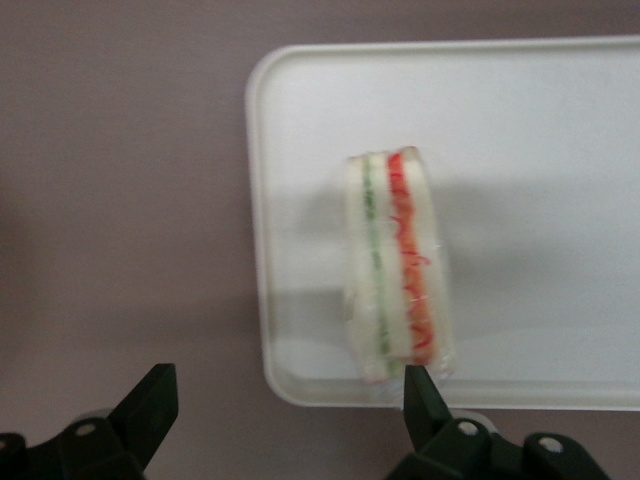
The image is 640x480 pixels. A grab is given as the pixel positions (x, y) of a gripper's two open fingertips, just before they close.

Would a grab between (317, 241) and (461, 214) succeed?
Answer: Yes

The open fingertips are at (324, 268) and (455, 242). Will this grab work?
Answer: Yes

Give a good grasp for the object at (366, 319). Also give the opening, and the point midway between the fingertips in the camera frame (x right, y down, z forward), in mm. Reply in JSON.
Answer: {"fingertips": [[327, 269], [456, 251]], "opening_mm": 73, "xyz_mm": [39, 9, 221]}

